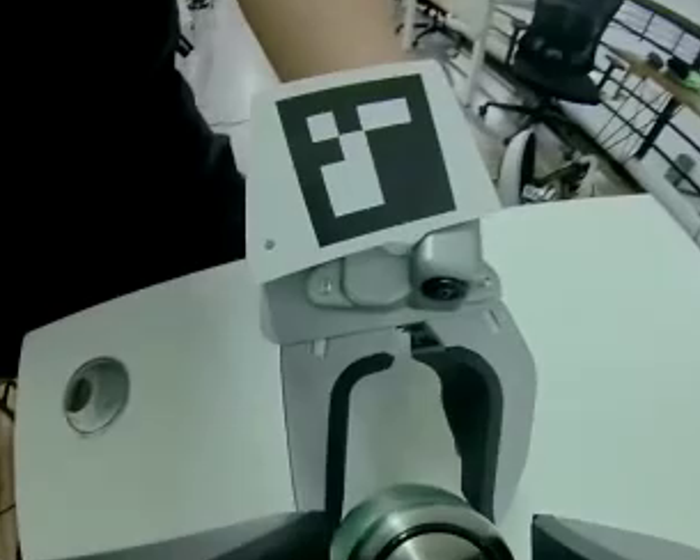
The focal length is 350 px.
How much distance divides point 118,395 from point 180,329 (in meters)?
0.070

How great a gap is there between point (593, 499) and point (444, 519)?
7.78 inches

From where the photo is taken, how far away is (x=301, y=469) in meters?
0.133

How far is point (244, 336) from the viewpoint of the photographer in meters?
0.272

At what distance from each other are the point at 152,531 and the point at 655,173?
265.1 centimetres

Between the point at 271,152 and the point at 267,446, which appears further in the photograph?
the point at 267,446

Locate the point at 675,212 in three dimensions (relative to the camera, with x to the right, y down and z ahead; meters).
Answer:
(1.847, -0.507, 1.502)

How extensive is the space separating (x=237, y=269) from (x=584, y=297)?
0.323 meters

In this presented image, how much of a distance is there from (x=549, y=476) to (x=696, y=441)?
16.4 centimetres

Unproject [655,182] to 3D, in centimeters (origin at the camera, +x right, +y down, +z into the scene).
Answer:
(178.3, -70.1, 161.8)

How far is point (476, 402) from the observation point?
15.7 centimetres

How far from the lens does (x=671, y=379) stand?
0.225m

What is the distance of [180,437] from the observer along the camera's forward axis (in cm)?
22.4

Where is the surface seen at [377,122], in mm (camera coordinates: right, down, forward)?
(8, -53, 117)

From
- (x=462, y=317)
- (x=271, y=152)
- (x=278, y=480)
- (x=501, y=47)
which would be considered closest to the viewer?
(x=271, y=152)

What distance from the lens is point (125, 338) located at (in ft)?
0.905

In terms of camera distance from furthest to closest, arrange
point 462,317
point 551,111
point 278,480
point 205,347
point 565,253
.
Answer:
point 551,111 → point 565,253 → point 205,347 → point 278,480 → point 462,317

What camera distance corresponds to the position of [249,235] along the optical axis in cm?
11.7

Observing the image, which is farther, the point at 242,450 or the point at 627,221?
the point at 627,221

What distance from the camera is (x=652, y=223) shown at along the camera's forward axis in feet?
1.184

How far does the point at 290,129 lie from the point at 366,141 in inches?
0.97

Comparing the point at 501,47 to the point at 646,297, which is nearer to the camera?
the point at 646,297

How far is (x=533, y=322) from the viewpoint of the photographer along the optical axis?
0.271 meters
